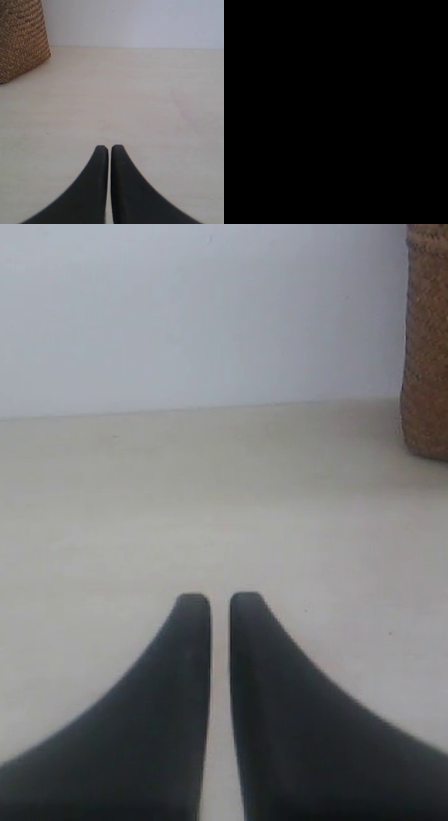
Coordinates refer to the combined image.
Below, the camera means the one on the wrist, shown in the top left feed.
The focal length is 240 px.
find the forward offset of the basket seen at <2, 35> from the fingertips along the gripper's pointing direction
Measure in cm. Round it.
approx. 36 cm

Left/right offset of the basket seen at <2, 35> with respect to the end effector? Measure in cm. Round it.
left 20 cm

